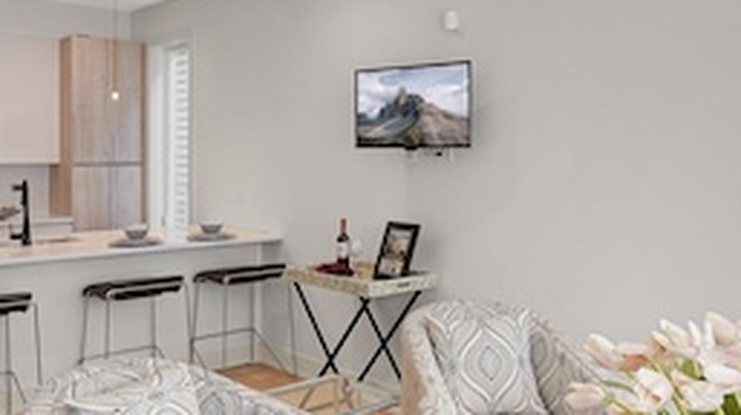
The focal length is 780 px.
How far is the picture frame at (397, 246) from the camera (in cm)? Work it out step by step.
Edge pixels: (404, 221), (389, 279)
True size ≈ 32.5 cm
Apparent size = sqrt((404 - 389)^2 + (279 - 221)^2) = 60 px
Depth = focal length * true size / apparent size = 780 * 32.5 / 60 = 422.5 cm
